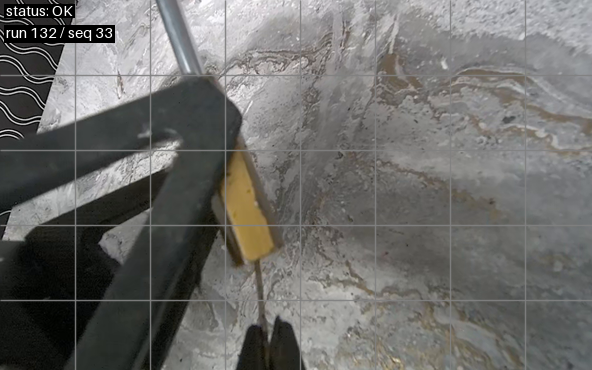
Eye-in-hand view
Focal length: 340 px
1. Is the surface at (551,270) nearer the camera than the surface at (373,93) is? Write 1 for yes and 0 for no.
1
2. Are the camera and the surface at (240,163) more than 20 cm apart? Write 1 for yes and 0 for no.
0
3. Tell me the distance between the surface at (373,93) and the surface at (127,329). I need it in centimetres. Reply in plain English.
roughly 15.8 cm
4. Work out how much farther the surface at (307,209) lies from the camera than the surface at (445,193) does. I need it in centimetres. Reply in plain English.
I'd say 4.0 cm.
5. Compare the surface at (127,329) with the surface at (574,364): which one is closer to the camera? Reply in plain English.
Pretty sure it's the surface at (127,329).
